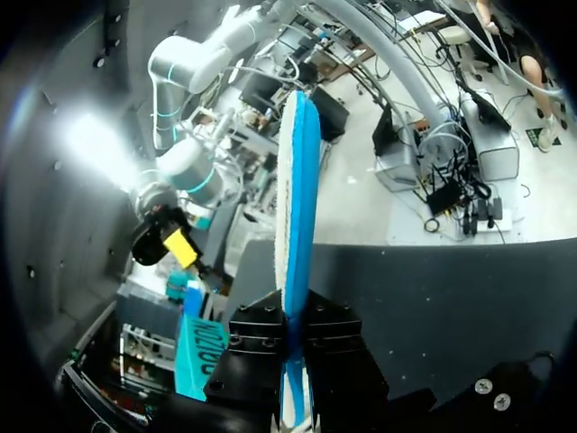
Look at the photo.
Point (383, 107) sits 0.93 m from the camera.
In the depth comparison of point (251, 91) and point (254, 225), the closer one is point (254, 225).
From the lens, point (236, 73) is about 4.22 m away.
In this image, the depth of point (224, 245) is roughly 1.24 m.
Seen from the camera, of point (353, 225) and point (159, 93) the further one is point (353, 225).
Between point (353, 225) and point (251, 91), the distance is 1.80 m.
